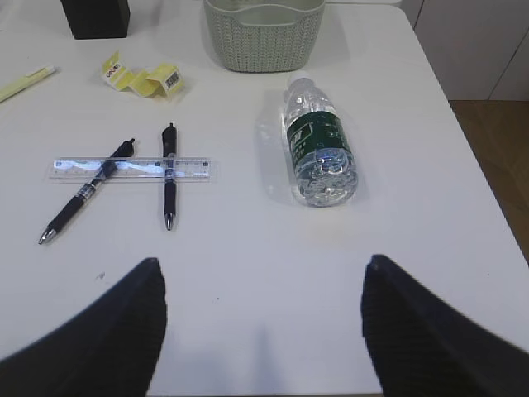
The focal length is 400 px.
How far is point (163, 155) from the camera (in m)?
0.453
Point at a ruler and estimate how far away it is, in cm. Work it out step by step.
Position in the image: (67, 169)
Opposite edges: (49, 169), (216, 169)
Apparent span = 216 - 49 = 167 px
Actual span: about 17.6 cm
Distance = focal length * actual span / apparent span = 400 * 17.6 / 167 = 42.2 cm
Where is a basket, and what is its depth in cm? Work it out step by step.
Position in the image: (259, 36)
Opposite edges: (211, 36), (316, 36)
Apparent span = 316 - 211 = 105 px
Actual span: about 13.4 cm
Distance = focal length * actual span / apparent span = 400 * 13.4 / 105 = 51.0 cm
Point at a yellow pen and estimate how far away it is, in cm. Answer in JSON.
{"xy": [43, 72], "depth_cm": 52.5}
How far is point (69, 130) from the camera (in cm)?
47.3
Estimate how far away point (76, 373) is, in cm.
6.6
